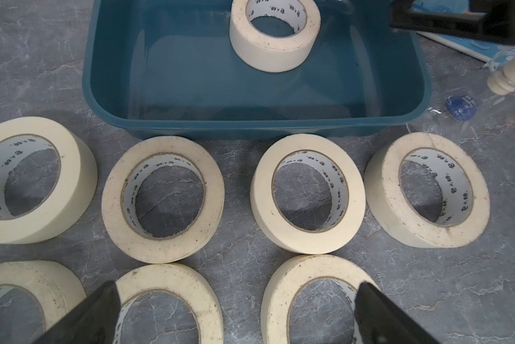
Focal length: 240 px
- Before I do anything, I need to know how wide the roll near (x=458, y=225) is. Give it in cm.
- 12.2 centimetres
